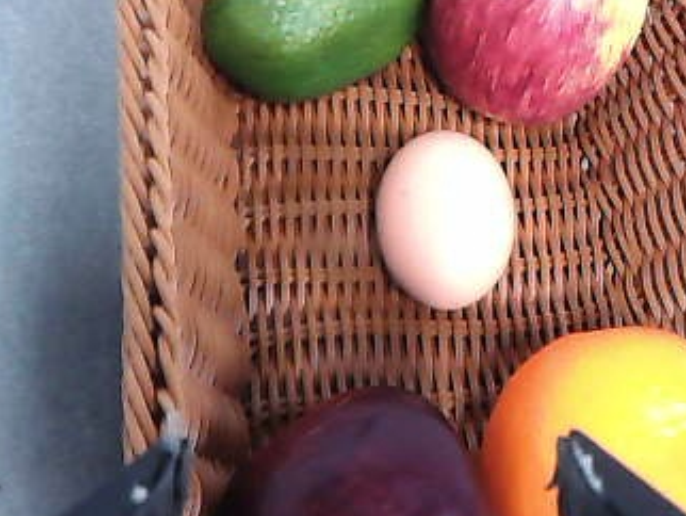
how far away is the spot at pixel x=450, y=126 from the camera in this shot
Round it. around 35 cm
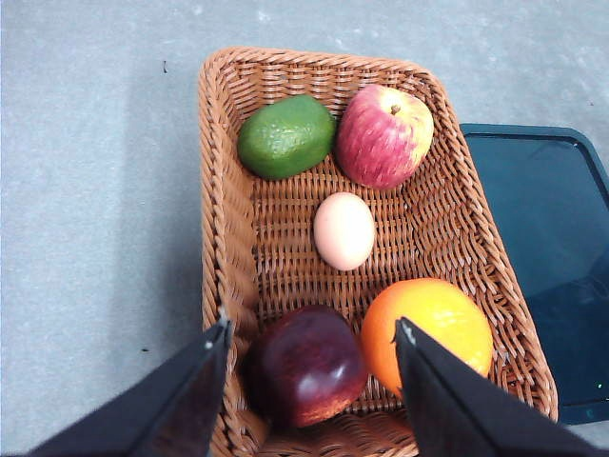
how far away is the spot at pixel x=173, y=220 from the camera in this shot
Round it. around 32 cm
